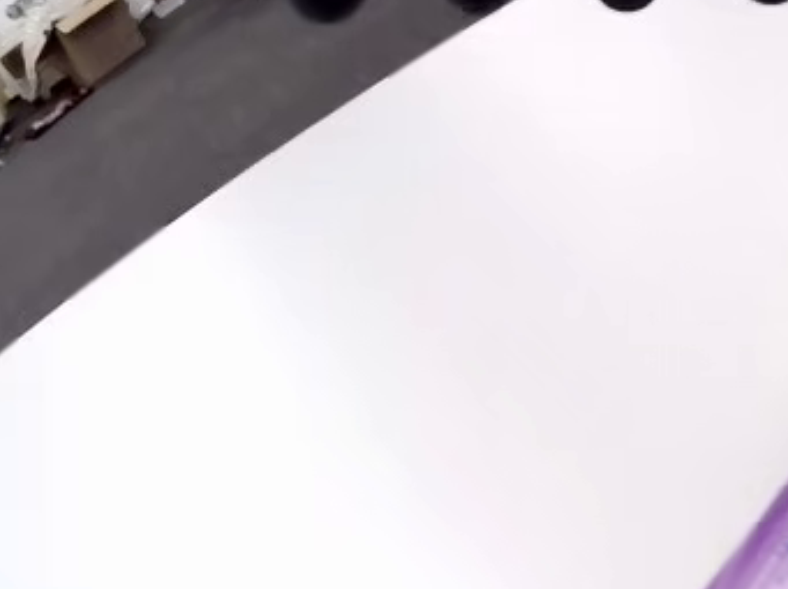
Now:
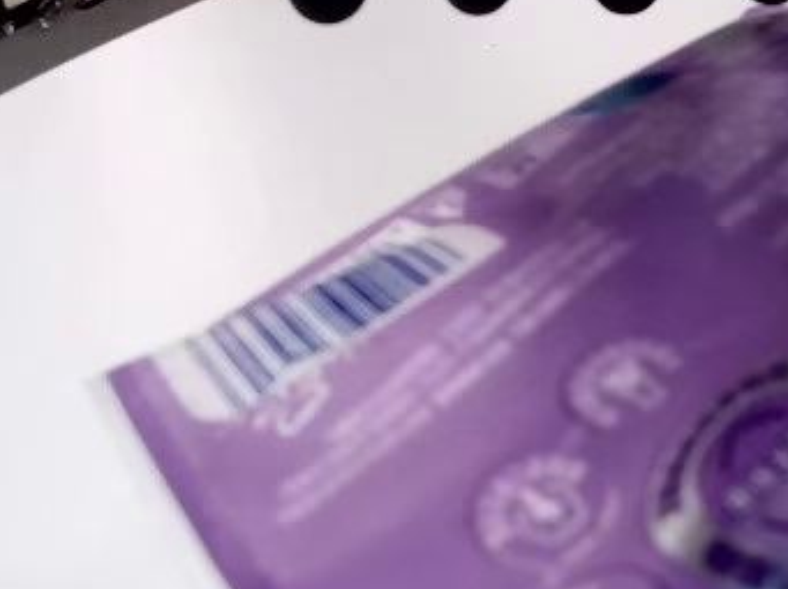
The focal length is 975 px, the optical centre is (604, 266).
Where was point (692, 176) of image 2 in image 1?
out of view
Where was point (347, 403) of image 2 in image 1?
out of view
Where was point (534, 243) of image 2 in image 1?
out of view
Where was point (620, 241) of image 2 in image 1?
out of view
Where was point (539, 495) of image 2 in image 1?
out of view
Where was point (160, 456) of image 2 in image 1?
out of view
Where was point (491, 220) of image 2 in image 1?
out of view
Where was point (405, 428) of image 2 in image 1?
out of view
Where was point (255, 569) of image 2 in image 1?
out of view
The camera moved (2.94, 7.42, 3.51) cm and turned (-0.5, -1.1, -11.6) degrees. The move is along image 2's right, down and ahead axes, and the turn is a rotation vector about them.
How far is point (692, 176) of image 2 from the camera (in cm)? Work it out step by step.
Match in image 1: out of view, so can't triangulate
Depth ≈ 9.6 cm
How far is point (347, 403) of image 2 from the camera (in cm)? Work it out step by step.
Match in image 1: out of view, so can't triangulate
Depth ≈ 8.3 cm
